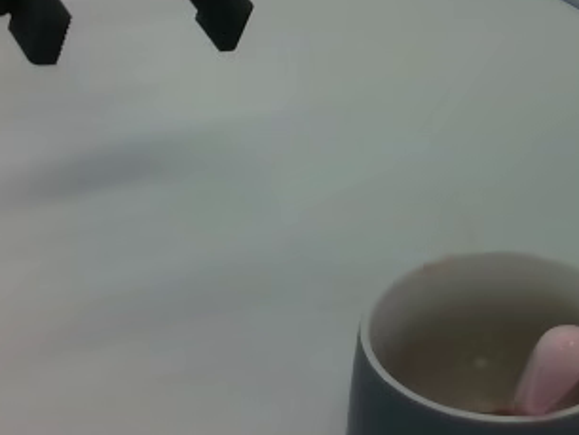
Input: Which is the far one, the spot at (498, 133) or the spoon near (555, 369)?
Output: the spot at (498, 133)
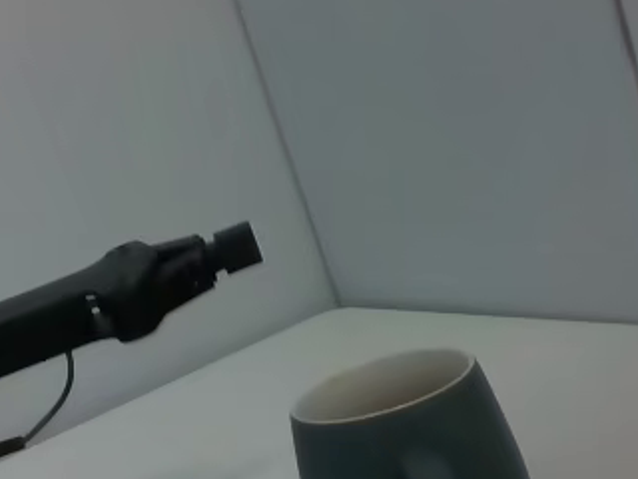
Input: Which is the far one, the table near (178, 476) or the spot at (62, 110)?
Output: the spot at (62, 110)
